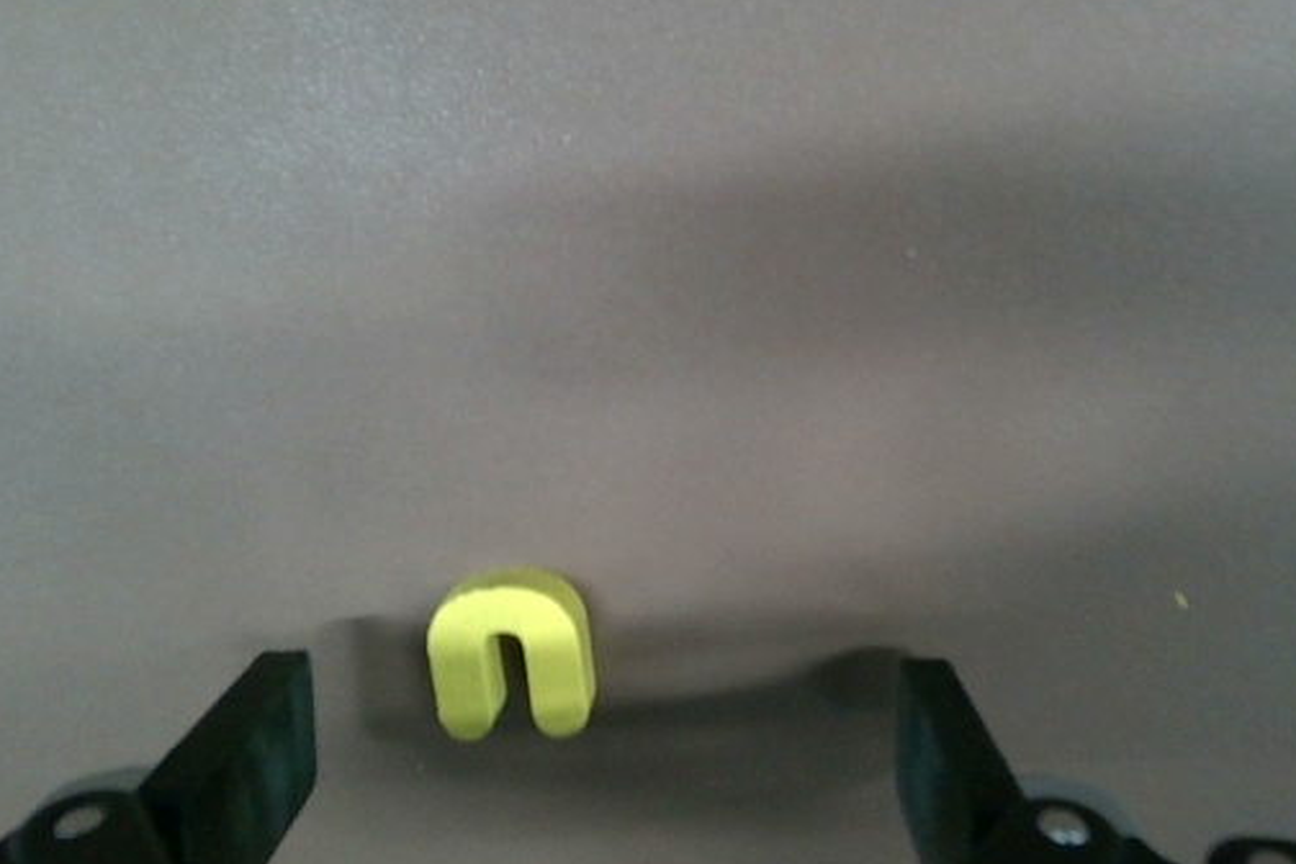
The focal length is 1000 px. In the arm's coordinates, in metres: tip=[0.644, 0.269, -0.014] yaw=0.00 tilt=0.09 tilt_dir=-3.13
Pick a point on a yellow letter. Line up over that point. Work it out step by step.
Yellow letter: pixel (533, 605)
Where the gripper would land: (614, 682)
Gap right in the picture ~ -0.009 m
Gap up in the picture ~ 0.020 m
Picture right, in the arm's axes = (cos(yaw), sin(yaw)) = (cos(0.00), sin(0.00)) = (1.000, 0.000)
Picture up, in the arm's axes = (-sin(yaw), cos(yaw)) = (0.000, 1.000)
Move = gap right * picture right + gap up * picture up = -0.009 * (1.000, 0.000) + 0.020 * (0.000, 1.000) = (-0.009, 0.020) m
Target = tip + move = (0.644, 0.269) + (-0.009, 0.020) = (0.635, 0.289) m
Distance to move = sqrt((-0.009)**2 + 0.020**2) = 0.022 m
Lined up before moving (within 0.02 m)? 0.022 >= 0.02, so no
